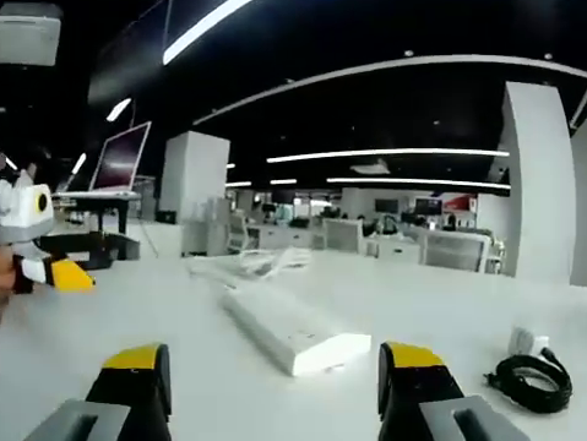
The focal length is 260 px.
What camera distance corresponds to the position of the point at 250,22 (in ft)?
6.744

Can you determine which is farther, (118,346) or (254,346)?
(254,346)

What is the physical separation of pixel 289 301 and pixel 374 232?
3.095 metres

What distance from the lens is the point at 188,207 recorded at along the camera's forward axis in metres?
4.208

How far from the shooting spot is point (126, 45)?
0.627m

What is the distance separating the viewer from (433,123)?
346.9 centimetres

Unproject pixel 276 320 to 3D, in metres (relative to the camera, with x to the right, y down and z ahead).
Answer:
(-0.018, 0.112, 0.276)

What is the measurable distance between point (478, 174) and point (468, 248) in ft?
15.293

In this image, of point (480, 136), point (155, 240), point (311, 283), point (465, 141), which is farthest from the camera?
point (465, 141)

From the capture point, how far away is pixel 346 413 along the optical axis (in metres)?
0.148

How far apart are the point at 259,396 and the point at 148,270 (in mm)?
456

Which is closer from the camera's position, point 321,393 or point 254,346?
point 321,393

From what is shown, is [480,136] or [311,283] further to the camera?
[480,136]

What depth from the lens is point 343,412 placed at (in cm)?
14.9

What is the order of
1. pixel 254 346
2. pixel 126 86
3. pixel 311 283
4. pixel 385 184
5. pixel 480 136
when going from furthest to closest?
pixel 385 184, pixel 480 136, pixel 126 86, pixel 311 283, pixel 254 346

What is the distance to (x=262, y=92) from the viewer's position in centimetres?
337.5

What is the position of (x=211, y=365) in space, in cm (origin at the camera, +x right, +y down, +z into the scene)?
(-7.2, 13.1, 19.8)

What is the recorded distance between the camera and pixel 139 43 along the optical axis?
601 millimetres

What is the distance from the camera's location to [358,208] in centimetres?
542.7

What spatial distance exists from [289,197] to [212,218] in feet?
5.760

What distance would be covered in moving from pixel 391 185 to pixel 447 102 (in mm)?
2654

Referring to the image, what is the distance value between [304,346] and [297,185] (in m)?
5.318

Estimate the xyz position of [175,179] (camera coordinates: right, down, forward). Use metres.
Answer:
(-2.135, -0.776, 4.357)
